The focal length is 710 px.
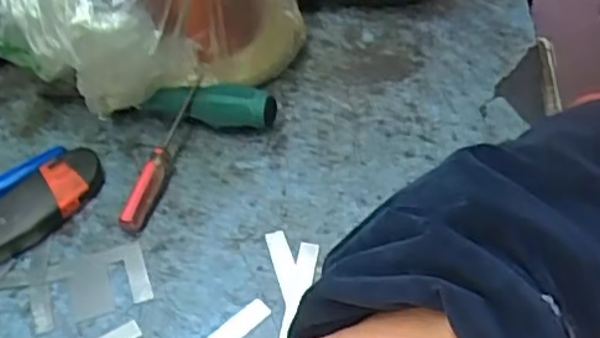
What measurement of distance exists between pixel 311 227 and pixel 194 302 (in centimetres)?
8.4

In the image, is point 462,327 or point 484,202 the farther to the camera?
point 484,202

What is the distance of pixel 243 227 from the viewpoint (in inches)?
16.67

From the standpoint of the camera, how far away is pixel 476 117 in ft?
1.611

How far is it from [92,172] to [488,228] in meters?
0.259

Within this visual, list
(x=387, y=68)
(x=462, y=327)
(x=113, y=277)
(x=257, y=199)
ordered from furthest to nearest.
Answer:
(x=387, y=68) → (x=257, y=199) → (x=113, y=277) → (x=462, y=327)

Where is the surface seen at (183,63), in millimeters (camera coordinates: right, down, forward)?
(-81, -73, 485)

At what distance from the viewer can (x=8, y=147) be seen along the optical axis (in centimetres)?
48.3

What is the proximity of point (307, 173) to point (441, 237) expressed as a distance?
0.625 ft

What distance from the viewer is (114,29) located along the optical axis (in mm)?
385

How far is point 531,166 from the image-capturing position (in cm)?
33.1

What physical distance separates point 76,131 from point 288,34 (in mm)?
170

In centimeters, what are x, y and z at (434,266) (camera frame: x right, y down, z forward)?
(5.0, 3.6, 26.5)

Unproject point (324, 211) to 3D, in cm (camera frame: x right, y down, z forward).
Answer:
(1.5, 2.6, 43.4)

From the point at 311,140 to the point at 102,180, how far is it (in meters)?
0.141

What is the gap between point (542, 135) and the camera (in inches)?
14.60

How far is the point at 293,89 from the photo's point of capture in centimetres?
51.9

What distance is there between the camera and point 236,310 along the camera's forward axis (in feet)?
1.263

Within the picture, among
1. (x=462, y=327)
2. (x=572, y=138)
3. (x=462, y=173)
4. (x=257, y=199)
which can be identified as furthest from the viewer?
(x=257, y=199)

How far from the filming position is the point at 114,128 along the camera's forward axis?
49.2 centimetres

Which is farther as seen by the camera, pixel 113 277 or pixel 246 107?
pixel 246 107

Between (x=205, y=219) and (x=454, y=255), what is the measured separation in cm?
19.8

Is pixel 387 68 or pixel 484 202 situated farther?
pixel 387 68
